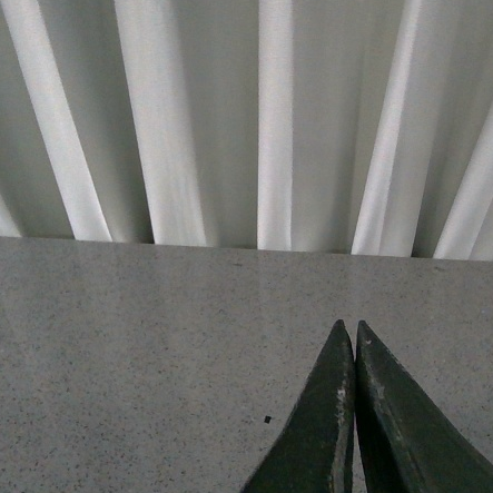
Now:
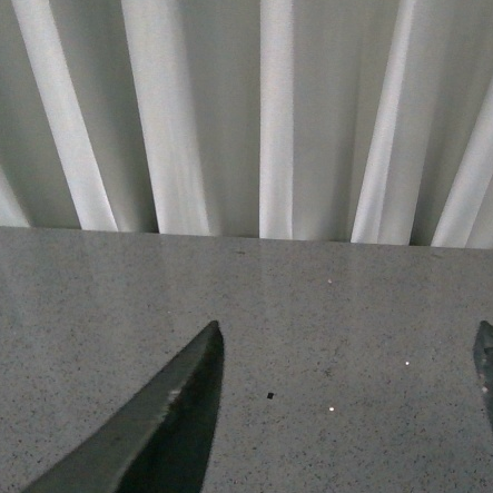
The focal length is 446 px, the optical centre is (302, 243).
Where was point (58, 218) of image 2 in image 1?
[50, 228]
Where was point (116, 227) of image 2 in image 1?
[110, 237]
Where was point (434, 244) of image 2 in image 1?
[437, 256]
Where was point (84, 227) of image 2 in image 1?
[77, 237]
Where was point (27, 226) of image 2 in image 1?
[18, 236]
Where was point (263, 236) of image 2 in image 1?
[261, 247]
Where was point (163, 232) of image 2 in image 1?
[158, 242]
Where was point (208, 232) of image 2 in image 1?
[205, 242]
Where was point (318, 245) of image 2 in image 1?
[318, 257]
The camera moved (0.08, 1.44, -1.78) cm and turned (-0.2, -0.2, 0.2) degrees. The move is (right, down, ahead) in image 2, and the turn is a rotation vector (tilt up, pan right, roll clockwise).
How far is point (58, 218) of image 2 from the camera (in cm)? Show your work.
In image 1: (50, 228)
Lens distortion: small
Corrected for the turn = (50, 228) rotated by (0.2, 0.2, -0.2) degrees = (52, 227)
Disparity in y = 227 - 218 = 9 px, too small to triangulate
Depth ≈ 71.5 cm
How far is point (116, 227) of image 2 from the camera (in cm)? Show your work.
In image 1: (110, 237)
Lens distortion: small
Corrected for the turn = (110, 237) rotated by (0.2, 0.2, -0.2) degrees = (112, 236)
Disparity in y = 236 - 227 = 9 px, too small to triangulate
Depth ≈ 66.3 cm
